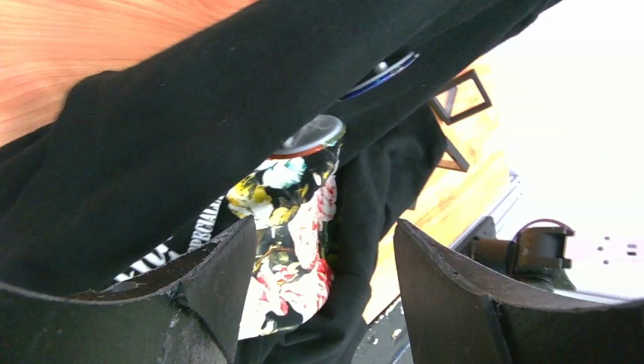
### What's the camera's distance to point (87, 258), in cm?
15.2 cm

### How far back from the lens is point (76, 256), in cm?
15.1 cm

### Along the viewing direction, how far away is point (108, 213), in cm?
15.3 cm

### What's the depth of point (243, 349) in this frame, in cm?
21.2 cm

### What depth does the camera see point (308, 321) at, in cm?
25.7 cm

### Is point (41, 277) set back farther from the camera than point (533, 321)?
yes

